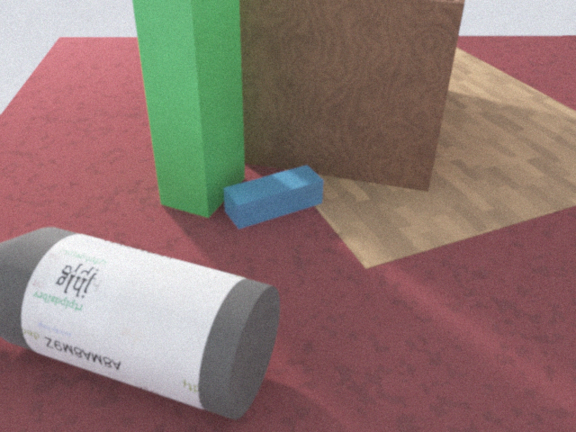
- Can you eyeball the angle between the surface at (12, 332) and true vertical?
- Approx. 0 deg
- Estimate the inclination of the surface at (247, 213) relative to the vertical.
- Approx. 0 deg
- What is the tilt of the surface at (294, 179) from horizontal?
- Approx. 0 deg
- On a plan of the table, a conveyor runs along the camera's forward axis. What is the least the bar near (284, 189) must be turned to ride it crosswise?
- Approx. 29 deg
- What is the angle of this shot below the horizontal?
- Approx. 36 deg
